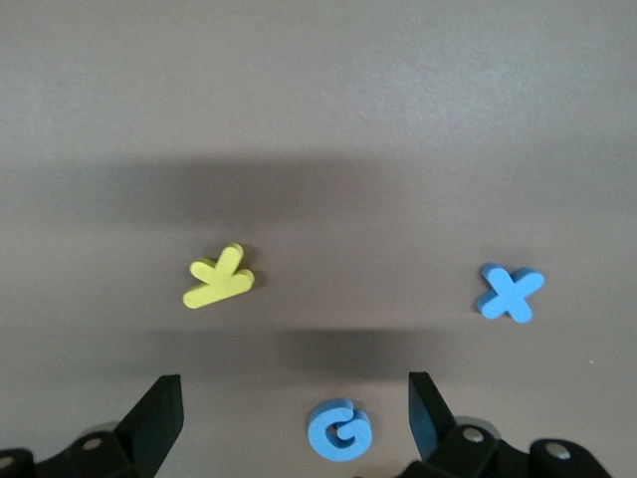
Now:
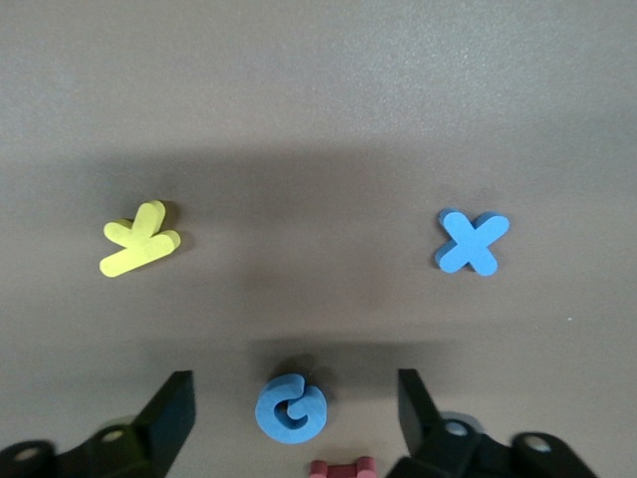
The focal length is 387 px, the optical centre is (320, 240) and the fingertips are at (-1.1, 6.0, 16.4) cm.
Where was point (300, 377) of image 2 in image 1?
[349, 401]
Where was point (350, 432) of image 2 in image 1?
[390, 453]
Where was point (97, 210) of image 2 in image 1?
[183, 249]
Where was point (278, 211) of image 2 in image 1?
[340, 253]
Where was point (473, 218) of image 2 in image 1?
[512, 272]
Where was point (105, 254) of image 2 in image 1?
[188, 288]
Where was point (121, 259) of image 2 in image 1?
[203, 294]
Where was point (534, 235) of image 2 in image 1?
[565, 289]
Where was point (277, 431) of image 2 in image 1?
[326, 450]
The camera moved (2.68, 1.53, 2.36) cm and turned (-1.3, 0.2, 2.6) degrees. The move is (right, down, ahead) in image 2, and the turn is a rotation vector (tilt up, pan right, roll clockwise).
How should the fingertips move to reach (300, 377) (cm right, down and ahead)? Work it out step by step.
Match in image 1: (349, 401)
Lens distortion: small
Without the rotation = (349, 401) rotated by (1.3, -0.2, -2.6) degrees = (354, 389)
Parallax in x = 354 - 300 = 54 px
Pixels from centre = 354 - 320 = 34 px
Depth = (focal length * move right - pixels from centre * move ahead) / parallax = (387 * 2.68 - 34 * 2.36) / 54 = (1037.16 - 80.24) / 54 = 956.92 / 54 = 17.7 cm
Right of the camera = (x - centre x) * depth / focal length = (300 - 320) * 17.7 / 387 = -0.9 cm
Down from the camera = (y - centre y) * depth / focal length = (377 - 240) * 17.7 / 387 = 6.3 cm
From the fingertips = (right, down, depth) - fingertips = (-0.9, 6.3, 17.7) - (-1.1, 6.0, 16.4) = (0.2, 0.3, 1.3) cm
Between the fingers? maybe
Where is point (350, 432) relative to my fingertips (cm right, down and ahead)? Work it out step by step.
Match in image 1: (390, 453)
Lens distortion: small
Without the rotation = (390, 453) rotated by (1.3, -0.2, -2.6) degrees = (397, 438)
Parallax in x = 397 - 350 = 47 px
Pixels from centre = 397 - 320 = 77 px
Depth = (focal length * move right - pixels from centre * move ahead) / parallax = (387 * 2.68 - 77 * 2.36) / 47 = (1037.16 - 181.72) / 47 = 855.44 / 47 = 18.2 cm
Right of the camera = (x - centre x) * depth / focal length = (350 - 320) * 18.2 / 387 = 1.4 cm
Down from the camera = (y - centre y) * depth / focal length = (432 - 240) * 18.2 / 387 = 9.0 cm
From the fingertips = (right, down, depth) - fingertips = (1.4, 9.0, 18.2) - (-1.1, 6.0, 16.4) = (2.5, 3.0, 1.8) cm
Between the fingers? no
